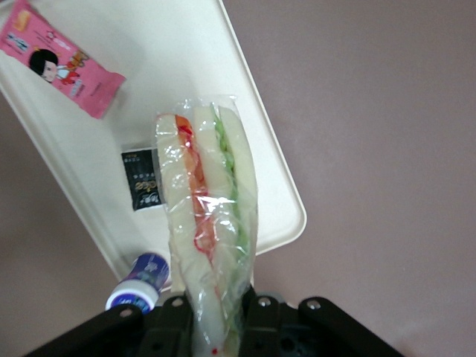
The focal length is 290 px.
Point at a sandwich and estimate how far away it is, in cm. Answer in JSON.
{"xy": [207, 216], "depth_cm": 13.6}
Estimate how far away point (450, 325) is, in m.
0.429
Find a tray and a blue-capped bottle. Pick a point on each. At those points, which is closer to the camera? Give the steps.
Tray: at (267, 170), depth: about 35.9 cm
Blue-capped bottle: at (137, 280), depth: about 32.4 cm
Compare the depths: 32.4 < 35.9
Closer: blue-capped bottle
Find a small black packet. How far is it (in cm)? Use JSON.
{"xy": [142, 178], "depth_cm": 33.1}
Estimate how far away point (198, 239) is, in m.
0.132
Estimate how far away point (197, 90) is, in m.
0.333
